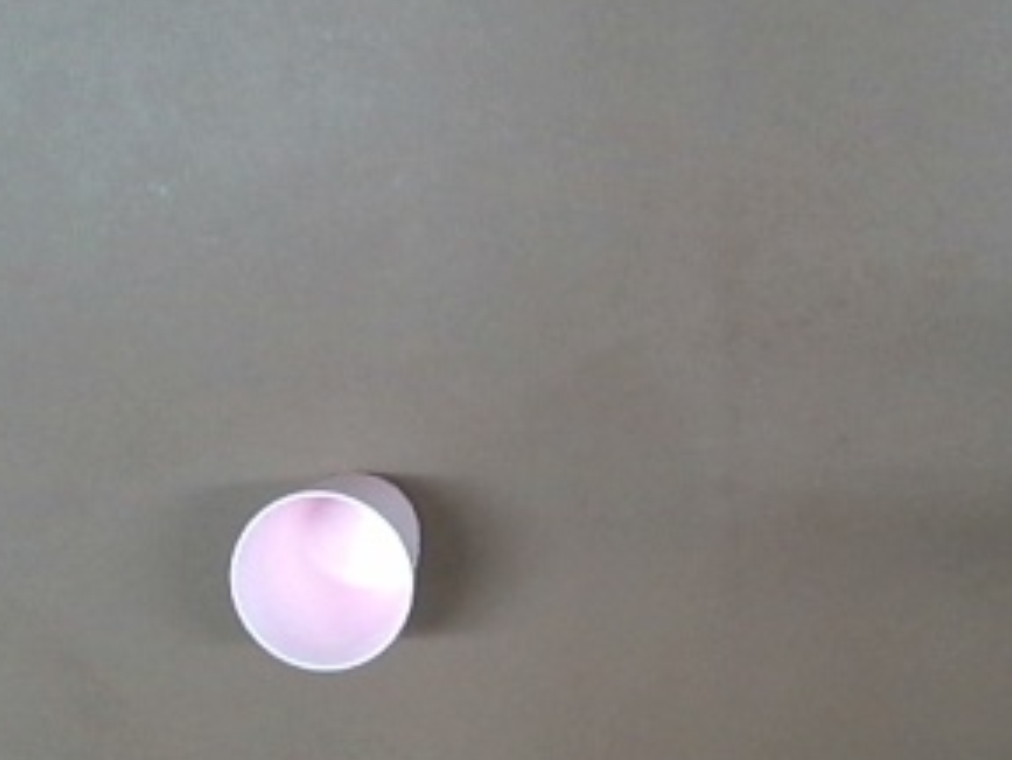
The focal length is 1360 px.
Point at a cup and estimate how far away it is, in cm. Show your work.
Location: (330, 555)
Endpoints: (232, 572), (414, 572)
Size in pixels = 414 - 232 = 182 px
True size ≈ 8.3 cm
Distance = focal length · true size / size in pixels = 1360 · 8.3 / 182 = 62.0 cm
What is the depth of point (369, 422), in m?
0.63
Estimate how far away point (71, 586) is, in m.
0.66
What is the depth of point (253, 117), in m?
0.61
